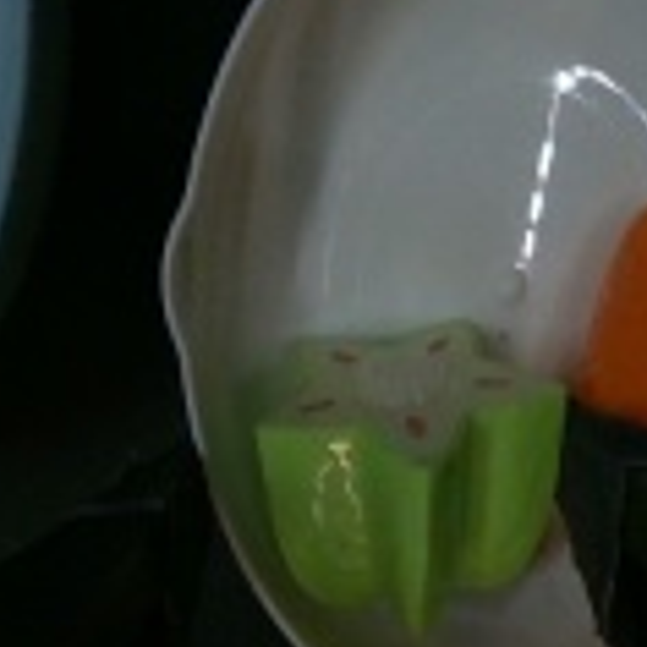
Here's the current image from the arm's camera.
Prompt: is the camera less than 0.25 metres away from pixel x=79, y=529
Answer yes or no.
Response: Yes

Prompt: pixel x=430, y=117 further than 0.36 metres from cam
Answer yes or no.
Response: No

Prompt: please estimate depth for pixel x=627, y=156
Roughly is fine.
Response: 0.15 metres

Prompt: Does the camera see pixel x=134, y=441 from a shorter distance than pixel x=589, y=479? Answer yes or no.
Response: No

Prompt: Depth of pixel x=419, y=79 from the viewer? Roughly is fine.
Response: 0.15 metres

